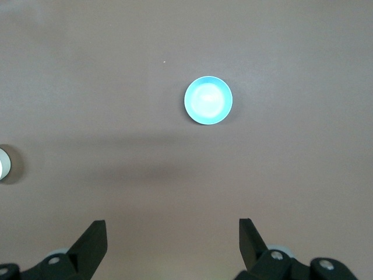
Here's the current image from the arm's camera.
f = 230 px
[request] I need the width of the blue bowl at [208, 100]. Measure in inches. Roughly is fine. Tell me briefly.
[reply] Around 5 in across.
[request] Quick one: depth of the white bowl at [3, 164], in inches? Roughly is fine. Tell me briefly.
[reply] Depth: 24 in.
